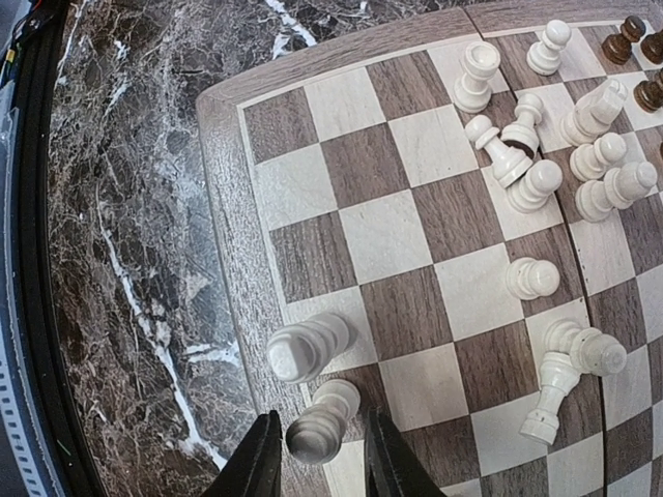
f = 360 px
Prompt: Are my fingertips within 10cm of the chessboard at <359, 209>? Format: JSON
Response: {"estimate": true}

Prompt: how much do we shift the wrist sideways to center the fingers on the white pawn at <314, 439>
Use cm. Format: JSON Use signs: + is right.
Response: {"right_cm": -0.2}

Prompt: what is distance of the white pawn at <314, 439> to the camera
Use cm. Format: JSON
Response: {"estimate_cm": 8.4}

